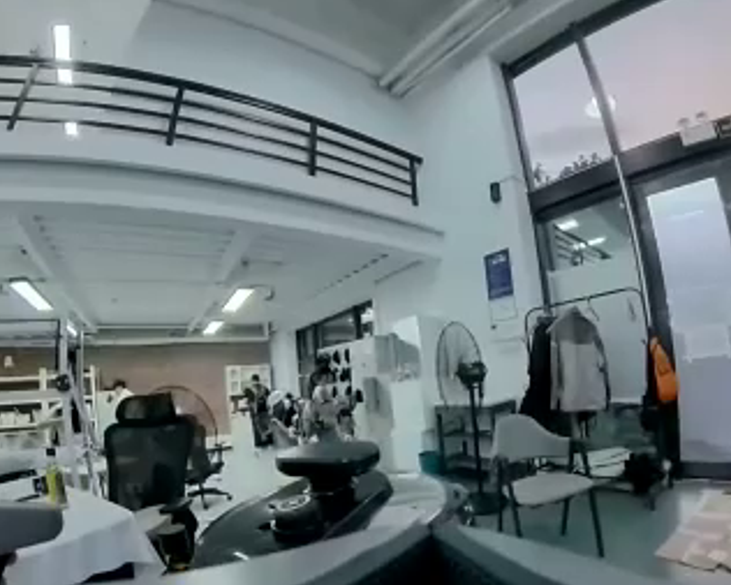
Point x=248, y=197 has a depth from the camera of 9.3 ft.
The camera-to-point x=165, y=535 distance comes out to 1.1 ft.
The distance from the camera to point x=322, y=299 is 19.1 ft.
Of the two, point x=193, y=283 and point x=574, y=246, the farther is point x=193, y=283.
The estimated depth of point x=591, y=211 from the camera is 9.0 ft.
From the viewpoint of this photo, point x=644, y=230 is 7.6 ft away.
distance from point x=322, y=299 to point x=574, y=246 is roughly 13.0 ft
